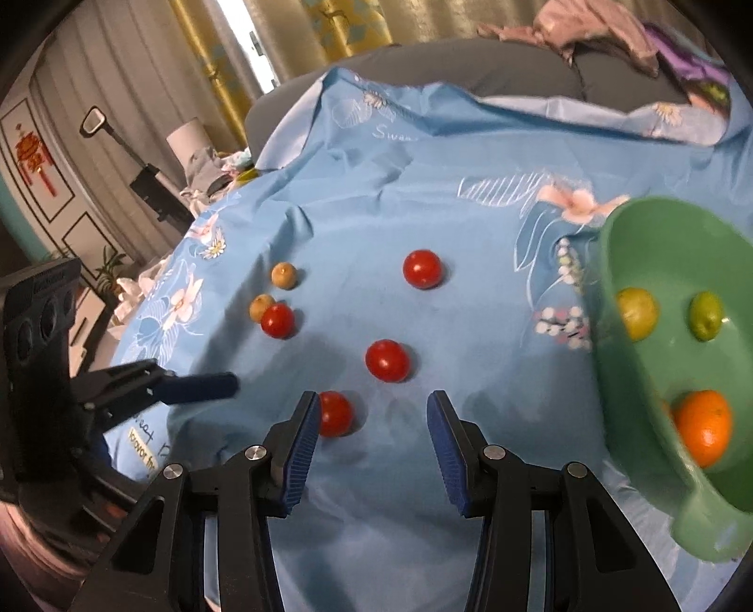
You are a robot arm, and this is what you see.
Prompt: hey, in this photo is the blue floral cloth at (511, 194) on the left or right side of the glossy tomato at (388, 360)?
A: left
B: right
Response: B: right

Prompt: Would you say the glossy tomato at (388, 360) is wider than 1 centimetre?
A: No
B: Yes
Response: B: Yes

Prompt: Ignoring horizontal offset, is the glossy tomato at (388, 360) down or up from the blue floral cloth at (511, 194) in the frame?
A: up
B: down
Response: B: down

